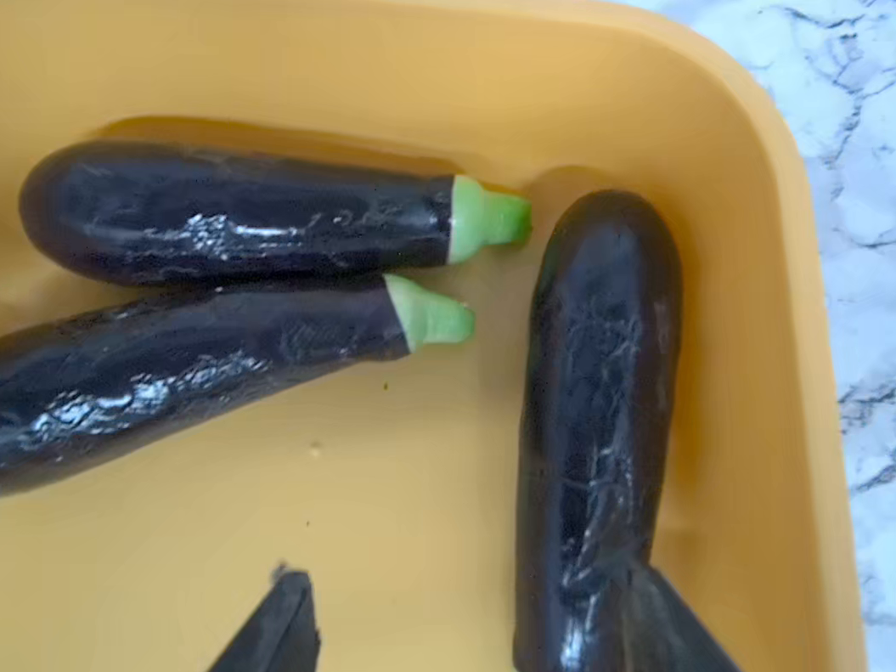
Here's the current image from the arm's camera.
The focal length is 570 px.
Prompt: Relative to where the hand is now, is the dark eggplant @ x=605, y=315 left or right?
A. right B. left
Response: A

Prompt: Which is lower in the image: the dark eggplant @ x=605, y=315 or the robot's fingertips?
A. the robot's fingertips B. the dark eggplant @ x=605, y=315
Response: A

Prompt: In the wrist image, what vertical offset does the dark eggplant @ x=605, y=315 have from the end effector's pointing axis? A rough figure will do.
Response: 1 centimeter up

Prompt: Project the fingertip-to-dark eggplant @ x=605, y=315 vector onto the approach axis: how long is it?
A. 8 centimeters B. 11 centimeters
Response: A

